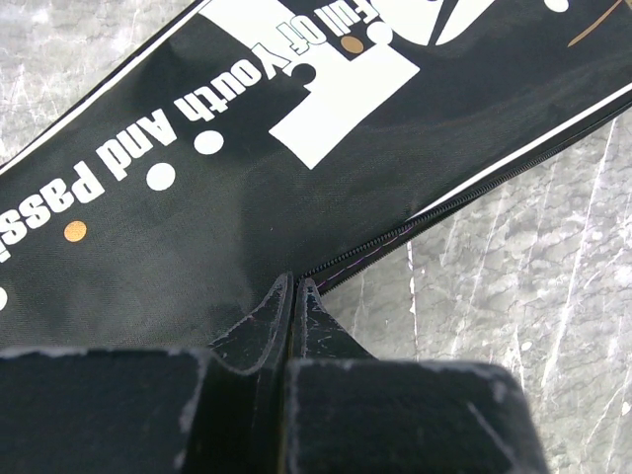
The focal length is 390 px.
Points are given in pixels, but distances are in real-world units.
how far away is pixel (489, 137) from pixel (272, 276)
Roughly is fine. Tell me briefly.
I'd say 5 inches.
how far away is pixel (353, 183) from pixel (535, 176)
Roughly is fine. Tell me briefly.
I'd say 6 inches.
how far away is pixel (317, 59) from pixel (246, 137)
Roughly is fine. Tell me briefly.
I'd say 2 inches.
